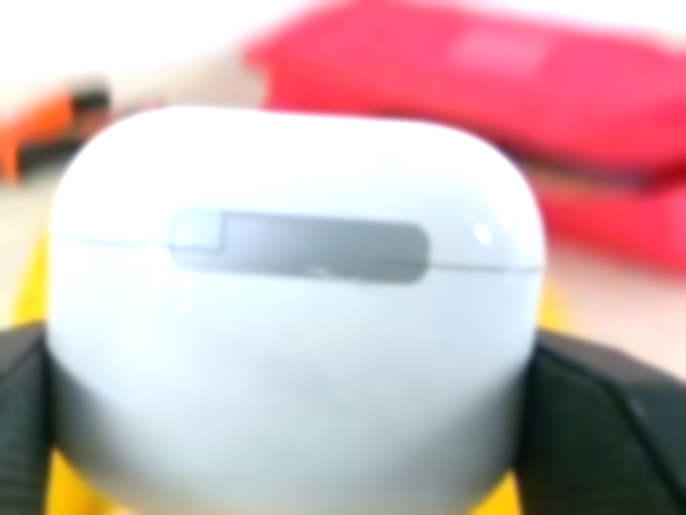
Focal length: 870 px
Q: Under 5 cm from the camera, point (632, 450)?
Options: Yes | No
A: No
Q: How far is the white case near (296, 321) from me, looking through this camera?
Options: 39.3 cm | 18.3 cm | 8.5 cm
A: 8.5 cm
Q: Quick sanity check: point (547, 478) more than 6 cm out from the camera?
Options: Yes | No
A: Yes
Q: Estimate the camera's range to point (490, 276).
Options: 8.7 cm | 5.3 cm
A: 8.7 cm
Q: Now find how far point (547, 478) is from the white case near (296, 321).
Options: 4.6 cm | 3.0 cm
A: 3.0 cm
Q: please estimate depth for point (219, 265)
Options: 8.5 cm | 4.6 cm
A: 8.5 cm
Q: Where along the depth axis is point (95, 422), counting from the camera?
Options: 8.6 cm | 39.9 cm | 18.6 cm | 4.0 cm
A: 8.6 cm
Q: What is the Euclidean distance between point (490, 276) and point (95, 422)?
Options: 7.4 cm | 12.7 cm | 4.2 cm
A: 4.2 cm
